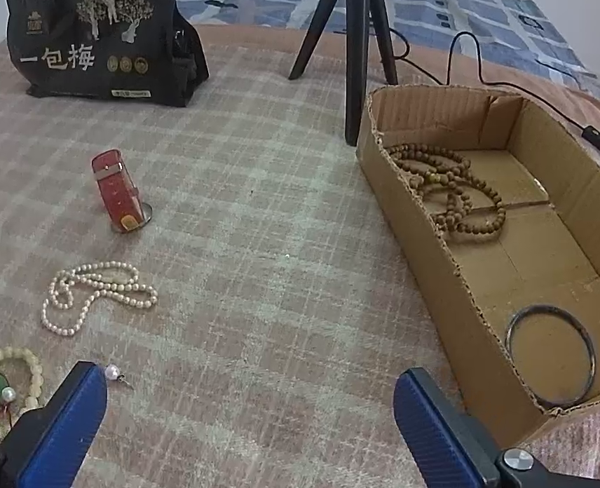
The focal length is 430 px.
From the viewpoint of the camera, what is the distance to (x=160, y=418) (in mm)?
207

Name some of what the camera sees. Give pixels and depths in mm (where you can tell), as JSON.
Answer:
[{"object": "cream bead bracelet", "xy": [11, 355]}, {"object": "red watch", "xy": [119, 197], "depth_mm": 259}, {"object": "loose pearl", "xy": [113, 374]}, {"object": "pearl necklace", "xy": [92, 295]}, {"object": "dark bangle", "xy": [551, 351]}]

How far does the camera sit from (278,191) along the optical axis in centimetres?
32.9

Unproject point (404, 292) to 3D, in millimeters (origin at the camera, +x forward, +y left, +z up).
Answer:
(269, -67, -31)

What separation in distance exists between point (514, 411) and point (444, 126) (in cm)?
25.8

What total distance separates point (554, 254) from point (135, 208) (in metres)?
0.31

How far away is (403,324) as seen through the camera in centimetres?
25.3

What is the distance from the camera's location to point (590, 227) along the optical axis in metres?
0.29

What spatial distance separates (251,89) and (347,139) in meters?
0.13

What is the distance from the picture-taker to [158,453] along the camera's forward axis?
0.635ft

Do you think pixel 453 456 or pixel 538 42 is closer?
pixel 453 456

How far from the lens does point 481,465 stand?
72 mm

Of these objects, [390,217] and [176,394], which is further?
[390,217]

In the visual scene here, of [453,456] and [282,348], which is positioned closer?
[453,456]

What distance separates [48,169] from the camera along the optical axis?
34.0 cm

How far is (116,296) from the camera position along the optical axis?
25.3cm

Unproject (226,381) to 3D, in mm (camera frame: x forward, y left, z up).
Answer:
(224, 39, -75)

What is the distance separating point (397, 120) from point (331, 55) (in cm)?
21.5
